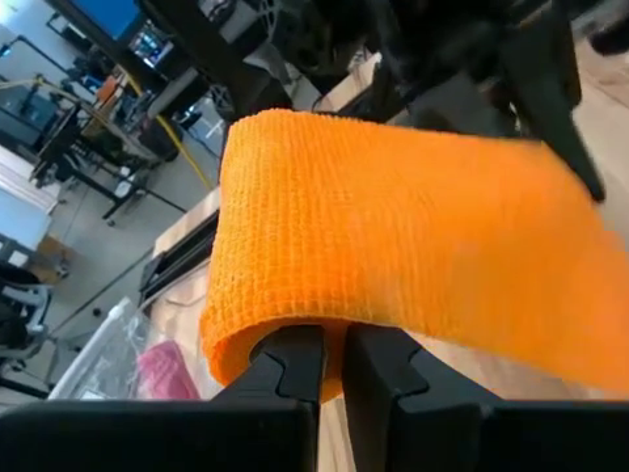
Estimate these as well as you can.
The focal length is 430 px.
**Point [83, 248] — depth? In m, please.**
4.77 m

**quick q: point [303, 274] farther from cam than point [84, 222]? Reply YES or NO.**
NO

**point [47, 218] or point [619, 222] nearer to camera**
point [619, 222]

